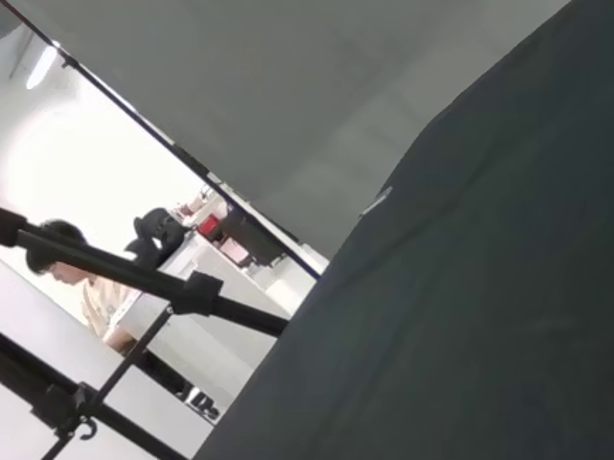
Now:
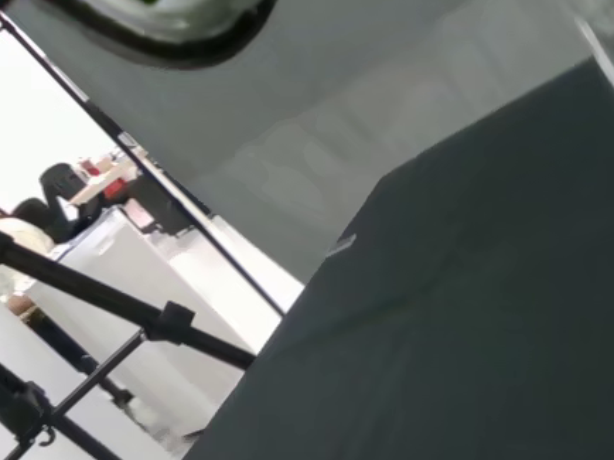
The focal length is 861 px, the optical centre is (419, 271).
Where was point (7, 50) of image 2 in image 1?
[98, 106]
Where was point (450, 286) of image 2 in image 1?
[477, 197]
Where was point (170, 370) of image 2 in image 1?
hidden
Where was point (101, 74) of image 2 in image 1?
[165, 98]
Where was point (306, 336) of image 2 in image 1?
[337, 288]
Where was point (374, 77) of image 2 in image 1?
[428, 59]
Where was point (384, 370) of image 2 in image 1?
[405, 295]
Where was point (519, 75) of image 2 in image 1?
hidden
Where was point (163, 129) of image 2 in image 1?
[230, 145]
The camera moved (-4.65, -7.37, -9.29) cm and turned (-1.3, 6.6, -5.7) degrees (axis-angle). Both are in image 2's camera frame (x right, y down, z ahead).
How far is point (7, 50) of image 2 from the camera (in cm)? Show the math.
Match in image 1: (98, 106)
Lens distortion: small
Without the rotation = (98, 106) rotated by (1.3, -6.6, 5.7) degrees = (-2, 39)
Disparity in y = 39 - 50 = -11 px
Pixels from centre = 39 - 271 = -232 px
Depth = (focal length × move down - pixels from centre × move ahead) / disparity = (861 × (-7.37) - (-232) × (-9.29)) / (-11) = (-6345.57 - 2155.28) / (-11) = -8500.85 / (-11) = 772.8 cm
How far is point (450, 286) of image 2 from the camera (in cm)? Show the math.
Match in image 1: (477, 197)
Lens distortion: small
Without the rotation = (477, 197) rotated by (1.3, -6.6, 5.7) degrees = (386, 179)
Disparity in y = 179 - 286 = -107 px
Pixels from centre = 179 - 271 = -92 px
Depth = (focal length × move down - pixels from centre × move ahead) / disparity = (861 × (-7.37) - (-92) × (-9.29)) / (-107) = (-6345.57 - 854.68) / (-107) = -7200.25 / (-107) = 67.3 cm
